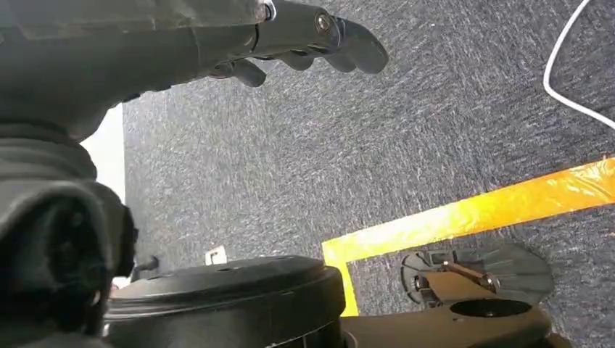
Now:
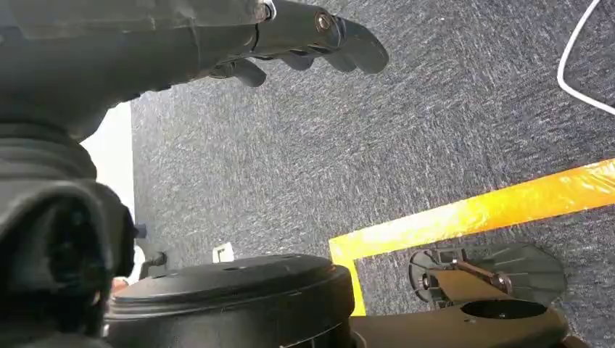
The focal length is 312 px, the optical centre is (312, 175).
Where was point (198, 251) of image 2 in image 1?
[190, 255]
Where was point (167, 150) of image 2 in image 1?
[160, 153]
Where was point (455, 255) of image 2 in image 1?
[446, 257]
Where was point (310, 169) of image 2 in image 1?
[303, 172]
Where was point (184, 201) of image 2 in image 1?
[176, 204]
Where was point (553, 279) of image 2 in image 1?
[541, 280]
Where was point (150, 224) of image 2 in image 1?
[142, 228]
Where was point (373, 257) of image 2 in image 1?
[365, 260]
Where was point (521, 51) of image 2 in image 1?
[509, 57]
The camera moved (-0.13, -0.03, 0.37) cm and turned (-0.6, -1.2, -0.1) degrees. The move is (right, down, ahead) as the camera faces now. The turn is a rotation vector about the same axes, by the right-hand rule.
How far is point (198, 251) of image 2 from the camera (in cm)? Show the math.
Same point in image 1: (190, 255)
Lens distortion: small
Without the rotation = (190, 255) rotated by (0.6, 1.2, 0.1) degrees = (198, 251)
Shift in x = 198 - 198 = 0 px, too small to triangulate
Estimated depth ~ 106.8 cm
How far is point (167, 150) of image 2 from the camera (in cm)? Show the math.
Same point in image 1: (160, 153)
Lens distortion: small
Without the rotation = (160, 153) rotated by (0.6, 1.2, 0.1) degrees = (168, 150)
Shift in x = 168 - 167 = 1 px, too small to triangulate
Estimated depth ~ 122.8 cm
